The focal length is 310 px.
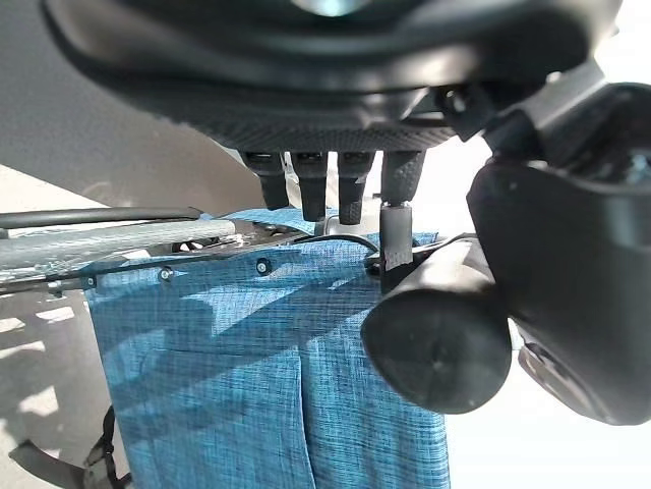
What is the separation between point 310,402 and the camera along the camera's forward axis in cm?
25.2

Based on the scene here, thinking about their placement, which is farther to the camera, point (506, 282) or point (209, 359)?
point (209, 359)

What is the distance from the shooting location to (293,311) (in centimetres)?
26.4

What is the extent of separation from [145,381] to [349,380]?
0.740 ft

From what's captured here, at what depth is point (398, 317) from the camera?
0.257 feet

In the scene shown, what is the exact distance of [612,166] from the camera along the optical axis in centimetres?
4.6

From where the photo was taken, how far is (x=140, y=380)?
322 mm

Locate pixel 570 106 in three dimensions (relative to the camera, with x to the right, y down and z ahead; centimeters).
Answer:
(3.9, -2.5, 5.1)

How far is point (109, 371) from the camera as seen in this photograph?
1.102 feet

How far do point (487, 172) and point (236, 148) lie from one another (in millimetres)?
63

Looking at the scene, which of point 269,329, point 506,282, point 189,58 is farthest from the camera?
point 269,329

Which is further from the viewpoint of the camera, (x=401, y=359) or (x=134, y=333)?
(x=134, y=333)

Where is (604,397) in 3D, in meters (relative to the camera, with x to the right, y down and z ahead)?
(0.053, 0.028, 0.061)

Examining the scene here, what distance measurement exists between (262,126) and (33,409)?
0.876m

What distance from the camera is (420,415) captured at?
8.65 inches

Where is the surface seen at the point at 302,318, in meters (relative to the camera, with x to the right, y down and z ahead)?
(-0.032, 0.053, 0.260)

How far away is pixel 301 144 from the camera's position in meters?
0.080

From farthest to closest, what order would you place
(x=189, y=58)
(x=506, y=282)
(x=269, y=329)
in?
1. (x=269, y=329)
2. (x=506, y=282)
3. (x=189, y=58)

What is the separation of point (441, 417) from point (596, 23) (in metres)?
0.233

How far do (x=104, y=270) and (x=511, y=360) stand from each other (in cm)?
38.1

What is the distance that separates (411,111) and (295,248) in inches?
8.04

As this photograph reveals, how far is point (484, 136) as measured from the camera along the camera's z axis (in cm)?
6.1

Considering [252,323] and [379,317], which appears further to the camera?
[252,323]
